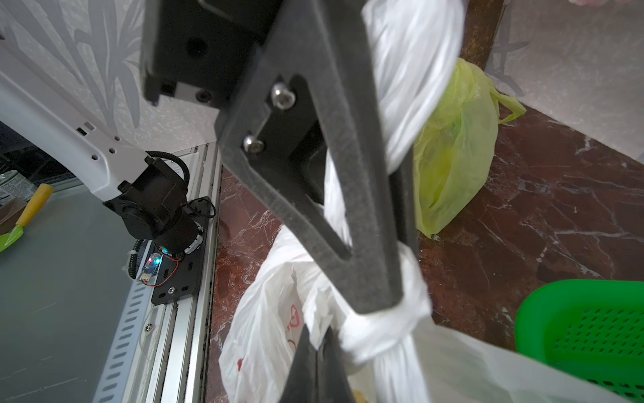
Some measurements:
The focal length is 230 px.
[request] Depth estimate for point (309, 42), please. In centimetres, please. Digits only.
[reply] 5.8
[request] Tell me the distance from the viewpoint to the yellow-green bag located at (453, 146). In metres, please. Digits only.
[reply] 0.297
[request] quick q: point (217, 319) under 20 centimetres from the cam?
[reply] no
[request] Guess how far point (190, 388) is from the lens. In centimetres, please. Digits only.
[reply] 26.9
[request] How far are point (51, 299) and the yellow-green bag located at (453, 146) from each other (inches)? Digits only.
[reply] 26.4
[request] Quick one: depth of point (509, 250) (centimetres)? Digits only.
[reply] 30.9
